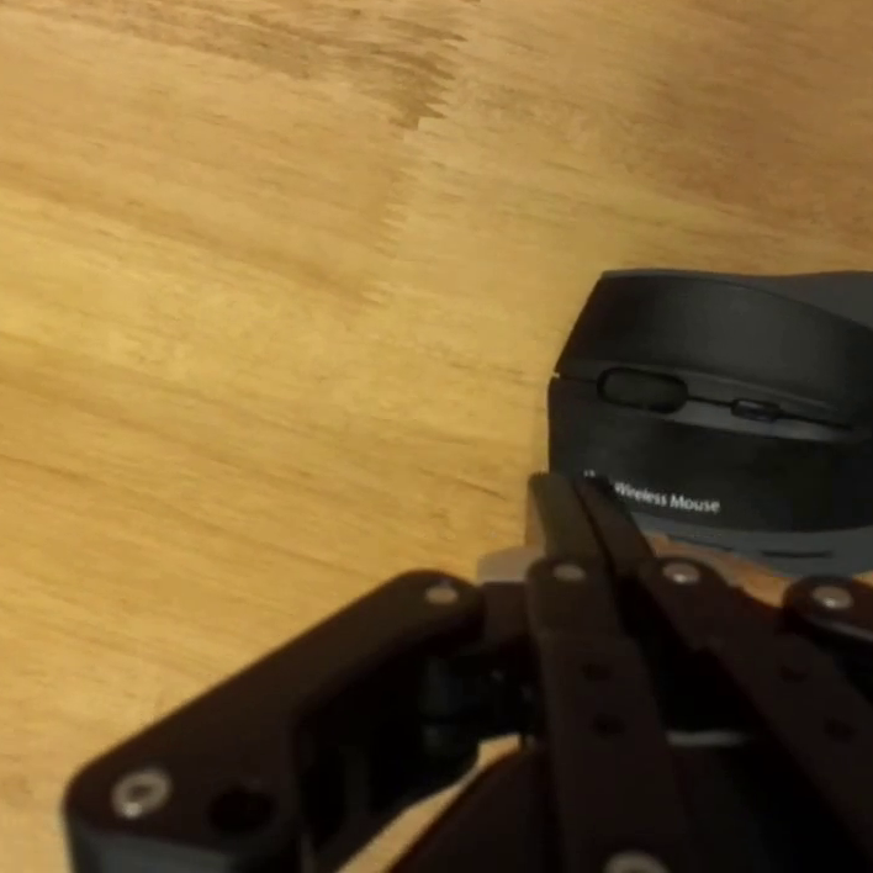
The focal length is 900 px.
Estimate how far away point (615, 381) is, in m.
0.19
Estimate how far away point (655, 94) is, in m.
0.22
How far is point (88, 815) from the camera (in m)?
0.08
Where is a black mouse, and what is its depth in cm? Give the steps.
Location: (789, 412)
Edges: (783, 571), (785, 276)
Size in the image = √((785 - 783)² + (571 - 276)²) = 295 px
True size ≈ 6.2 cm
Distance = focal length · true size / size in the image = 900 · 6.2 / 295 = 18.9 cm
